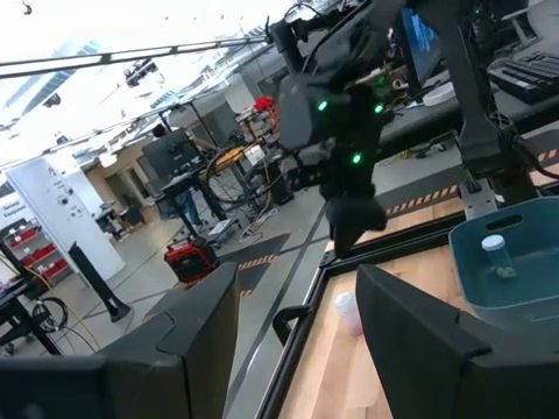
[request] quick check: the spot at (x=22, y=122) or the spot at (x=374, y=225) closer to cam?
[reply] the spot at (x=374, y=225)
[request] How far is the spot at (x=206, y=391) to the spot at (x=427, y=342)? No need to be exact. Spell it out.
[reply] four centimetres
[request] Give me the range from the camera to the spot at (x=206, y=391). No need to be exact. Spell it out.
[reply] seven centimetres
